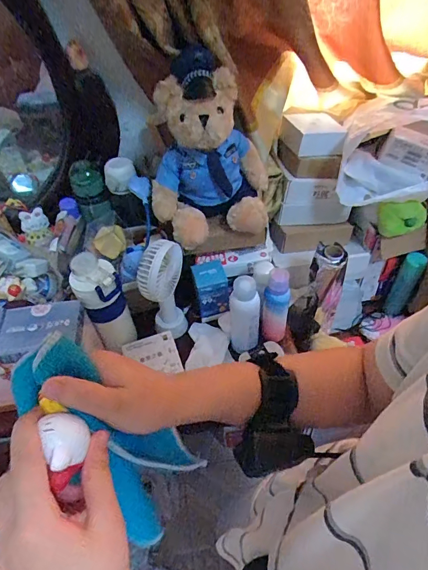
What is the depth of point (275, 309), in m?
0.64
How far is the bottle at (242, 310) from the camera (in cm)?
63.7
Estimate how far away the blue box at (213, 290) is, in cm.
71.7
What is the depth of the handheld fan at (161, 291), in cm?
65.6
